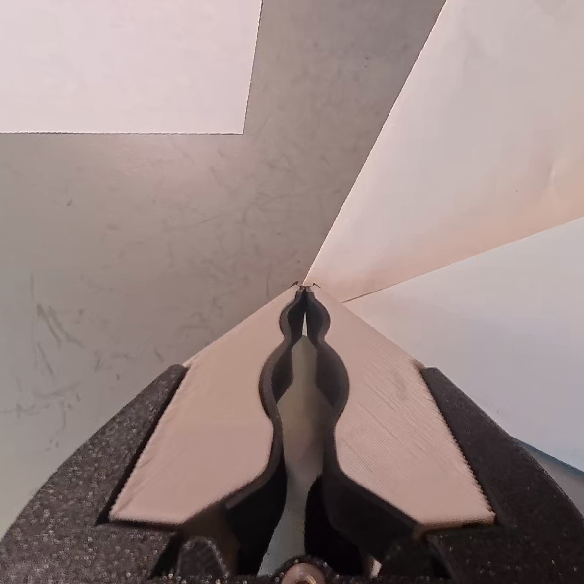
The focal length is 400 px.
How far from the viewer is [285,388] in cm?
10.7

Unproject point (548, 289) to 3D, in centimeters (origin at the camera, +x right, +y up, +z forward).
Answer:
(9.1, -0.1, 13.8)

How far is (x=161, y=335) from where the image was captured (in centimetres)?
16.2

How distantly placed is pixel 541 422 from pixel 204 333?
0.414 feet

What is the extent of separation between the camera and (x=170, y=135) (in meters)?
0.187

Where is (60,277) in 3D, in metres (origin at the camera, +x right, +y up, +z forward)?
(-0.099, 0.003, 0.178)

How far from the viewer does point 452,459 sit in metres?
0.070

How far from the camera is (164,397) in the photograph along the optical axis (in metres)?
0.087

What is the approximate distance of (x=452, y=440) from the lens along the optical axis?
2.91 inches

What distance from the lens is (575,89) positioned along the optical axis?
0.156 meters

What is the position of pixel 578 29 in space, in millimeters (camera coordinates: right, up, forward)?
(111, 99, 162)

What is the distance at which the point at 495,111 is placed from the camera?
0.160 meters

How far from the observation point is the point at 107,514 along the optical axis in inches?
2.45
